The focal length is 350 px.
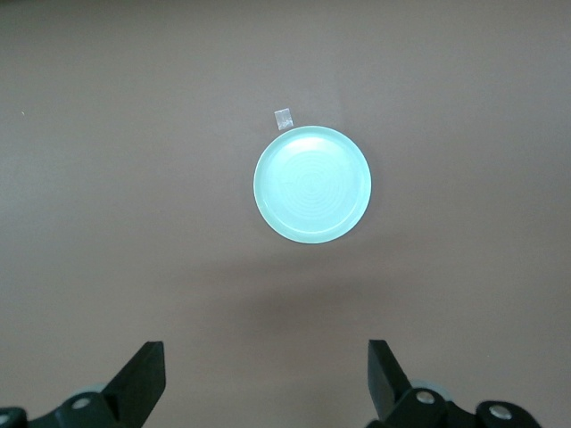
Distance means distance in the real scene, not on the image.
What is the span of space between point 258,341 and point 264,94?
41.1cm

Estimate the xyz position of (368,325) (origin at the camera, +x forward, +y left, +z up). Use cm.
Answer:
(59.0, -13.6, -18.5)

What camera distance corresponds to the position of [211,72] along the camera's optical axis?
1.765 feet

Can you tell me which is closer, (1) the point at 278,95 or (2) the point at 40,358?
(1) the point at 278,95

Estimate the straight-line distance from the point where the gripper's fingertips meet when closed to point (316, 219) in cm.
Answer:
41.1

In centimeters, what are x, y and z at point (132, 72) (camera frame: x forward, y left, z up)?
(54.1, 24.6, 22.9)

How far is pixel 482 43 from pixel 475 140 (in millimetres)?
145

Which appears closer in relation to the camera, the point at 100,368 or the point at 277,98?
the point at 277,98

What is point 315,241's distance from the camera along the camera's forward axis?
22.40 inches

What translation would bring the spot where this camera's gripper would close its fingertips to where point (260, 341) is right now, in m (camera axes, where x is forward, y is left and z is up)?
(0.435, 0.037, -0.153)

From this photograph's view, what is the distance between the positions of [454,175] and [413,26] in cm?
23.7

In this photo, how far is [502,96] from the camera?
0.532 metres

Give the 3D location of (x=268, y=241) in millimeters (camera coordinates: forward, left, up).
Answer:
(576, 32, -39)

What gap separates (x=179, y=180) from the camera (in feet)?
1.852

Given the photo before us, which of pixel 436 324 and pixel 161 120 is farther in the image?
pixel 436 324

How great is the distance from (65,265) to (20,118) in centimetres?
25.1

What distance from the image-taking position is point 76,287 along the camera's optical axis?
1.950ft

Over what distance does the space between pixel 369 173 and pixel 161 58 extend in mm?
374

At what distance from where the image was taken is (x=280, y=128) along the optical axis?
1.798 ft

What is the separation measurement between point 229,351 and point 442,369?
0.373 metres

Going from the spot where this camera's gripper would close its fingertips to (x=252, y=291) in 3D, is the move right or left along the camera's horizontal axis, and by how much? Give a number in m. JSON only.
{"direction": "left", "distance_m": 0.050}

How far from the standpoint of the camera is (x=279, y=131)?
21.63 inches

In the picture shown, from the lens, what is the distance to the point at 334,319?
59.0 cm

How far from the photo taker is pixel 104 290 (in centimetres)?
59.4

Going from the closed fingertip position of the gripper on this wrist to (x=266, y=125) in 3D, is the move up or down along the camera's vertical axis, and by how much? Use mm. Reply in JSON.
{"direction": "up", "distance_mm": 209}
